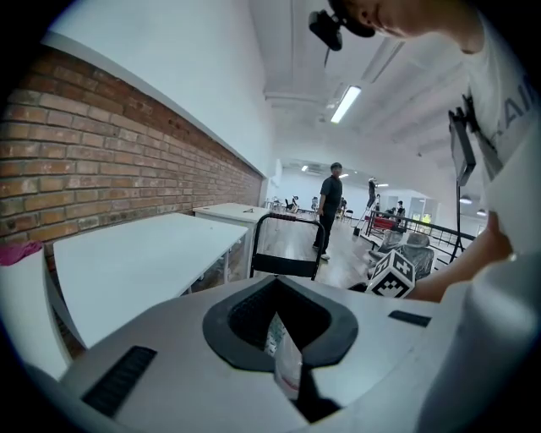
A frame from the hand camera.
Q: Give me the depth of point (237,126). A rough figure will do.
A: That's 1.2 meters.
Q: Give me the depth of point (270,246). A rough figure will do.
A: That's 2.3 meters.
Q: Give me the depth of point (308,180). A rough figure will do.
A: That's 5.2 meters.
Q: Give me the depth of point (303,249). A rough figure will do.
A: That's 2.4 meters.
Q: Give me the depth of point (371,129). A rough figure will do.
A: That's 2.8 meters.
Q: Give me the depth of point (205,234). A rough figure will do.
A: That's 0.6 meters.
